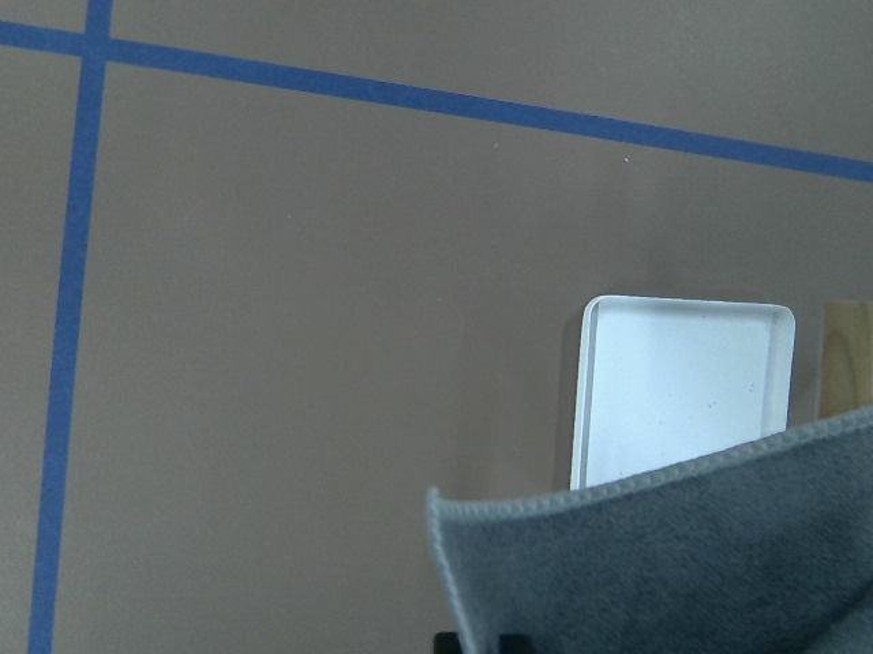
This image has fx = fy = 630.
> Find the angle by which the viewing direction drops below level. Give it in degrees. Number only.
82
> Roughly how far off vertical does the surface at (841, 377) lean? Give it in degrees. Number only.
46
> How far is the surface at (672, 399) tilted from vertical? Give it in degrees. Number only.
90
